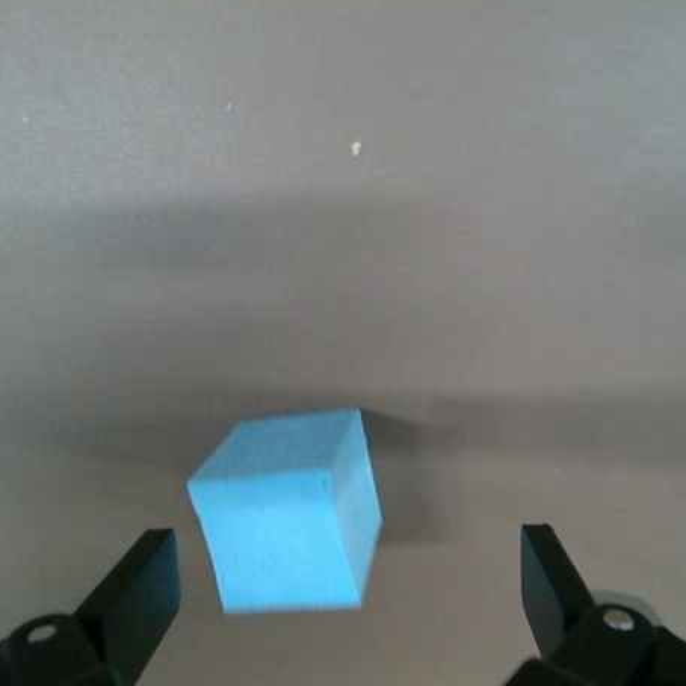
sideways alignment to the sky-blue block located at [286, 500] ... 1 in to the left
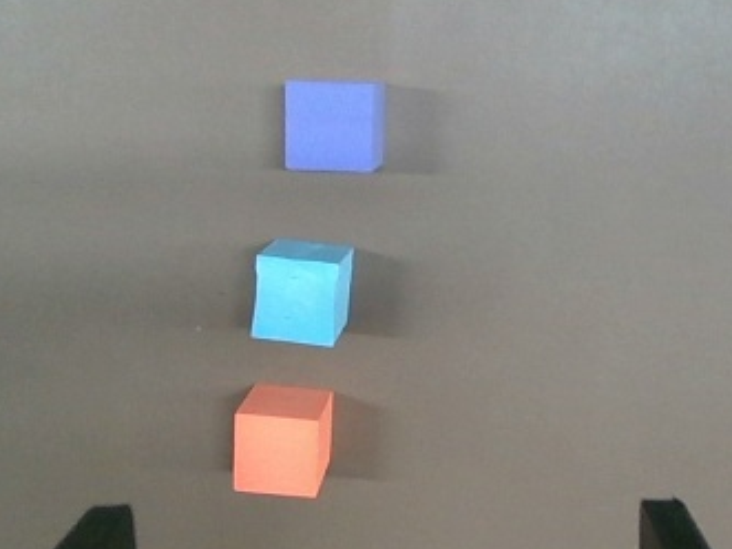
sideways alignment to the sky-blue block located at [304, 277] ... 3 in to the left
